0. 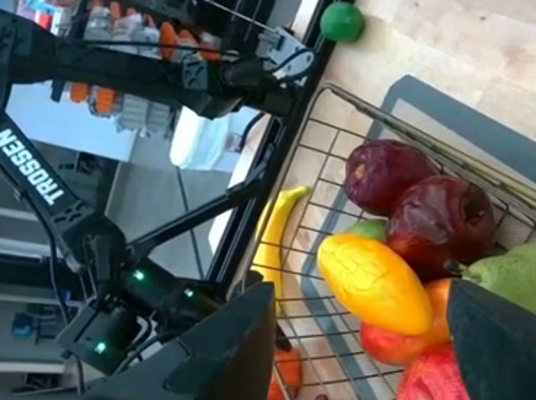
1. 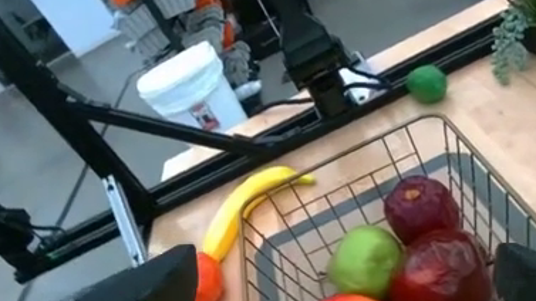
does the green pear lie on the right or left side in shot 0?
right
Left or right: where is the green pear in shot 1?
right
